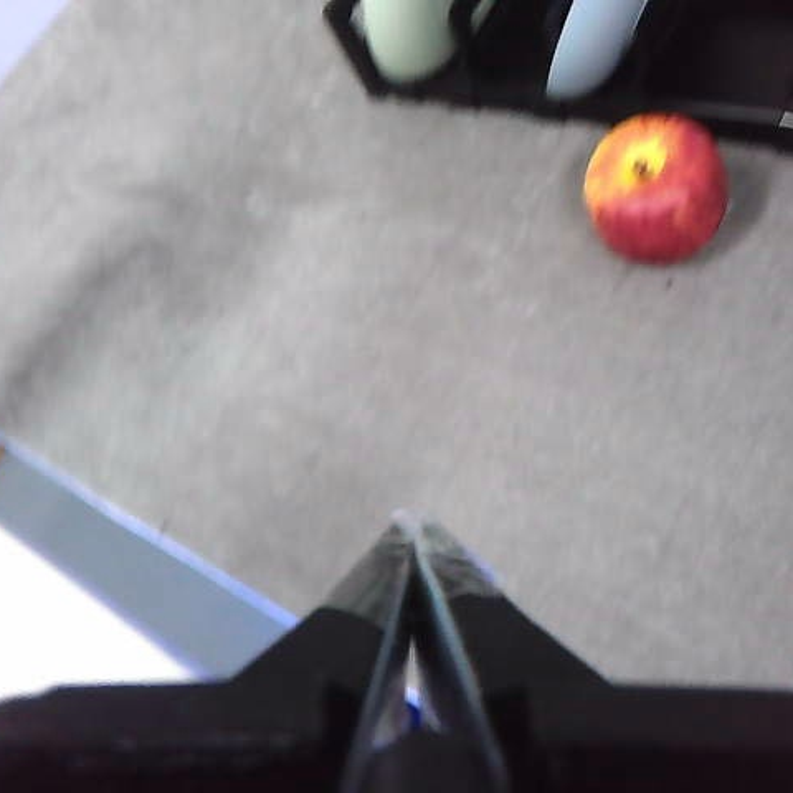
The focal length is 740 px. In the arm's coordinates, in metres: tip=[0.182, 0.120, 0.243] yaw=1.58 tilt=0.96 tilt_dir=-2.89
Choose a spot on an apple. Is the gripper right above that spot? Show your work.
Apple: at (656, 177)
Going straight down, the gripper lands at: (587, 722)
Offset right in the picture: about 0.070 m
Offset up in the picture: about 0.236 m
Picture right, in the arm's axes = (cos(yaw), sin(yaw)) = (cos(1.58), sin(1.58)) = (-0.009, 1.000)
Picture up, in the arm's axes = (-sin(yaw), cos(yaw)) = (-1.000, -0.009)
Move = offset right * picture right + offset up * picture up = 0.070 * (-0.009, 1.000) + 0.236 * (-1.000, -0.009) = (-0.237, 0.068) m
Target = tip + move = (0.182, 0.120) + (-0.237, 0.068) = (-0.055, 0.188) m
Distance to move = sqrt((-0.237)^2 + 0.068^2) = 0.247 m
Lined up (within 0.02 m)? 0.247 >= 0.02, so no
